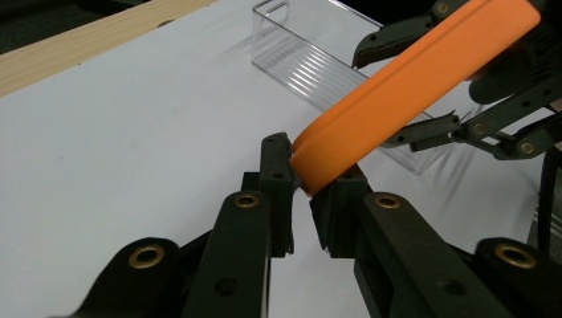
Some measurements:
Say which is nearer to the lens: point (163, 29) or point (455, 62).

Point (455, 62).

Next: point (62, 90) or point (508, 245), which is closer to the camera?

Point (508, 245).

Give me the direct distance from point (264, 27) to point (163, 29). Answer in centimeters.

16 centimetres.

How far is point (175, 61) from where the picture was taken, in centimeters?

36 centimetres.

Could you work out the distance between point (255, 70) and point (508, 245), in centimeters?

35 centimetres.

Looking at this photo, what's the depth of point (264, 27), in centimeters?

33 centimetres.

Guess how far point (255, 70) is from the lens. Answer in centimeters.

37 centimetres.

